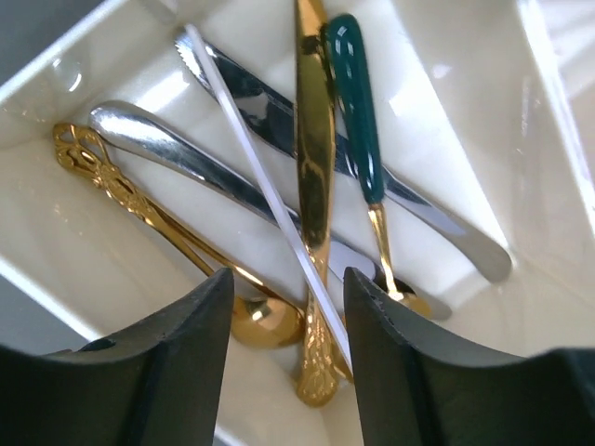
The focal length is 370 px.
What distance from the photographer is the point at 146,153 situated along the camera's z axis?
160 mm

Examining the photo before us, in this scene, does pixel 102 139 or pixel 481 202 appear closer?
pixel 102 139

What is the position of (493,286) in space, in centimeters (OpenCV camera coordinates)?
(12.4, 3.8, 22.8)

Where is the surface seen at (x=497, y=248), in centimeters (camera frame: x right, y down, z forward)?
(12.1, 1.4, 21.9)

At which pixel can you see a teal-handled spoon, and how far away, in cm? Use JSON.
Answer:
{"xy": [353, 103], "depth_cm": 16.1}

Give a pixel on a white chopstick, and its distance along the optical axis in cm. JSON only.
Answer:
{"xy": [252, 158], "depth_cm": 16.9}

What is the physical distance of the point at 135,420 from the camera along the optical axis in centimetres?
6.0

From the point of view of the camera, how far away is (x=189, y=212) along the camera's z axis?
176 millimetres

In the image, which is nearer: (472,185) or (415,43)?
(415,43)

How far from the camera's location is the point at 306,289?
20.0 cm

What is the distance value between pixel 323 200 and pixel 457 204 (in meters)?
0.08

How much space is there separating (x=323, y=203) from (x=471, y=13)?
0.10 m

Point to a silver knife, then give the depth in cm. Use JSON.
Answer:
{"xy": [271, 111], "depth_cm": 16.4}

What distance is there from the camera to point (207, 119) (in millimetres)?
163

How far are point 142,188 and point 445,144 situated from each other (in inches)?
6.01

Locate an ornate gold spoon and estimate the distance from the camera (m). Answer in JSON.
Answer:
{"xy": [140, 205], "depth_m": 0.166}

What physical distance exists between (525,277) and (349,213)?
0.396 ft

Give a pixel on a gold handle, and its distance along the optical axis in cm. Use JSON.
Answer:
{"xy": [315, 139], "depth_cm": 16.8}

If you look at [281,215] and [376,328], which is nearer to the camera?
[376,328]

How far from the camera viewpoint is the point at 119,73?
14.7cm

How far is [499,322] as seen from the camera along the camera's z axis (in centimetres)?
21.0

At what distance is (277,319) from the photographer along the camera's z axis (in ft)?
0.64
